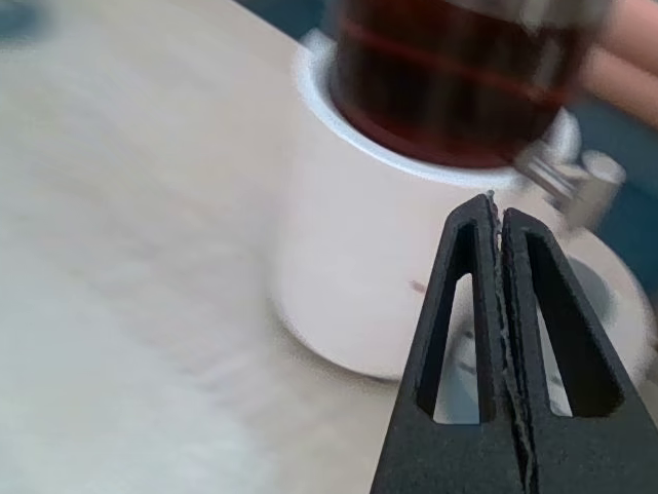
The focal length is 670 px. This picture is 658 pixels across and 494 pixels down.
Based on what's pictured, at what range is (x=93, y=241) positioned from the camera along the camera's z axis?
675 millimetres

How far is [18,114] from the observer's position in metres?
0.794

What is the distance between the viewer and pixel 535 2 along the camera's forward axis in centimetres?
36.9

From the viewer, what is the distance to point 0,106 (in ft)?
2.619

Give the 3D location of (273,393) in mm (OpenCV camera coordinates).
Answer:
(-44, 124, 577)

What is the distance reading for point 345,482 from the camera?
528 mm

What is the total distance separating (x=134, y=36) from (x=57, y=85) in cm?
15.7

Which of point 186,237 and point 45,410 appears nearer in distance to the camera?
point 45,410

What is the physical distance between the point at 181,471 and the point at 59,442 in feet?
0.301

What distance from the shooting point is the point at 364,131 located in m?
0.446

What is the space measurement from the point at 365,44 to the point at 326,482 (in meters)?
0.329

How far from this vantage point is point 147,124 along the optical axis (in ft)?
2.674

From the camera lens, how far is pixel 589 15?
38.8cm

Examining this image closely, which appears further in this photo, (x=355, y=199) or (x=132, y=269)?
(x=132, y=269)

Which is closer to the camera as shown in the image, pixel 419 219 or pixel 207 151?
pixel 419 219

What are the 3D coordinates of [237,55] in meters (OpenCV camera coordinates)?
(-0.123, -0.268, 0.962)

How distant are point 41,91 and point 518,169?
0.610 m

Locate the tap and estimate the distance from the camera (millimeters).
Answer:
(582, 183), 413 millimeters
